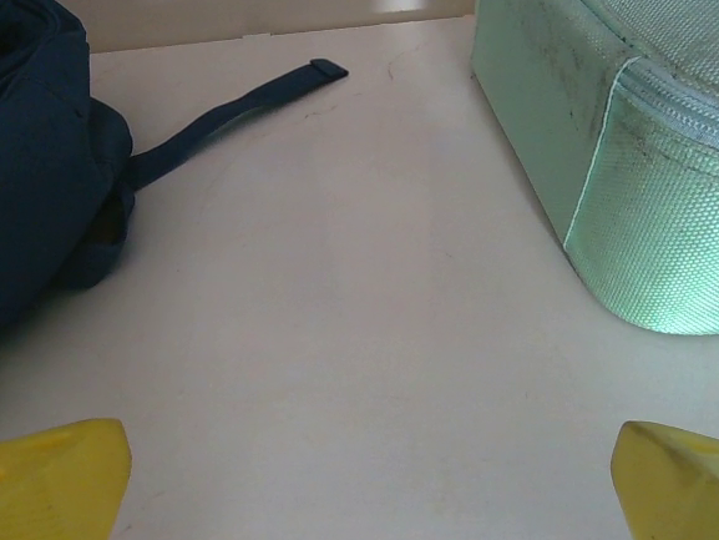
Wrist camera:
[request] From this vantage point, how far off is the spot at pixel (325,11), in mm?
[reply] 406
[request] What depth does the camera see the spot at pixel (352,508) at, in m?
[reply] 0.155
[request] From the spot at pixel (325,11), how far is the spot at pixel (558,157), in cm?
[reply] 28.1
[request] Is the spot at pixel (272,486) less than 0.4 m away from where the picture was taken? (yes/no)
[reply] Yes.
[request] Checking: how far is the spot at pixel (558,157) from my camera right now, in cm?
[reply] 21.0
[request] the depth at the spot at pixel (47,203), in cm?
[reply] 19.6
